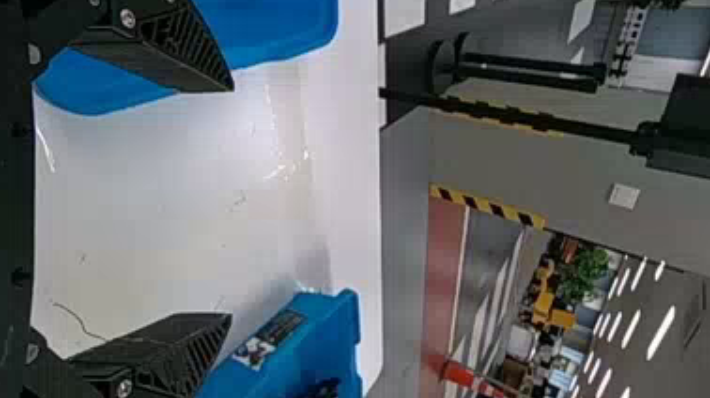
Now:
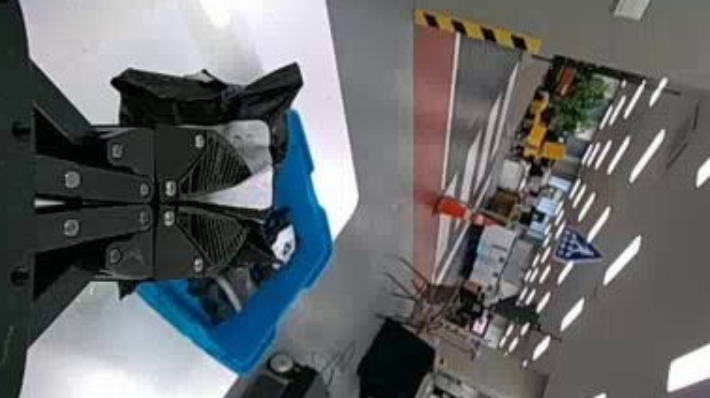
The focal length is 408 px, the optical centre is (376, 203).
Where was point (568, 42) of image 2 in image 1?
[569, 222]
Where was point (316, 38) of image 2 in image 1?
[370, 228]
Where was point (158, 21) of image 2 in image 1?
[272, 223]
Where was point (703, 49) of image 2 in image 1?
[694, 239]
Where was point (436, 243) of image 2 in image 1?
out of view
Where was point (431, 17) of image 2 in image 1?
[444, 191]
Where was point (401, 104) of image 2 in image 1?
[413, 265]
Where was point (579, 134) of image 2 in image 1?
[587, 302]
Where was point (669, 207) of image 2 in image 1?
[695, 393]
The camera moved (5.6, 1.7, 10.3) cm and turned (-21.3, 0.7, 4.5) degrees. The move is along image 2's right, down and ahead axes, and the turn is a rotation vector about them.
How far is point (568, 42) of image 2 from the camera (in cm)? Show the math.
Same point in image 1: (569, 222)
Lens distortion: small
Corrected for the turn = (569, 222) rotated by (21.3, -0.7, -4.5) degrees = (569, 49)
Parallax in y = 49 - 42 = 7 px, too small to triangulate
Estimated depth ~ 222.6 cm
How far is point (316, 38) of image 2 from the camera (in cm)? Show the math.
Same point in image 1: (370, 228)
Lens distortion: small
Corrected for the turn = (370, 228) rotated by (21.3, -0.7, -4.5) degrees = (360, 73)
Parallax in x = 360 - 316 = 44 px
Pixels from centre = 360 - 376 = -16 px
Depth = (focal length * move right - pixels from centre * move ahead) / parallax = (408 * 5.6 - (-16) * 10.3) / 44 = (2284.8 - (-164.8)) / 44 = 2449.6 / 44 = 55.7 cm
